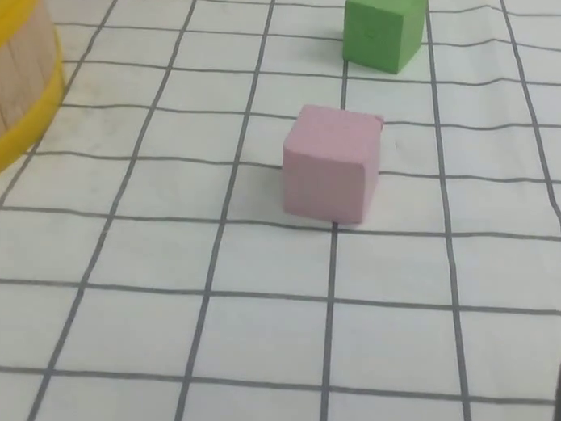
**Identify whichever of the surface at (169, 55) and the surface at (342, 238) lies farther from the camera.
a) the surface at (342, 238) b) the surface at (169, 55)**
b

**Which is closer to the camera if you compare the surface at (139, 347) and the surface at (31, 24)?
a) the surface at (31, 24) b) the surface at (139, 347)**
b

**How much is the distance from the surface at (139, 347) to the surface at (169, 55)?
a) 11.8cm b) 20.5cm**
b

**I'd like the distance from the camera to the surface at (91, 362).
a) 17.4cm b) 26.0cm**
b

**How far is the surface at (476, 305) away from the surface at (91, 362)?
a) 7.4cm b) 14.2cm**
b

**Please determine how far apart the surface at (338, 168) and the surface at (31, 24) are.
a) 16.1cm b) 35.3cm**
a

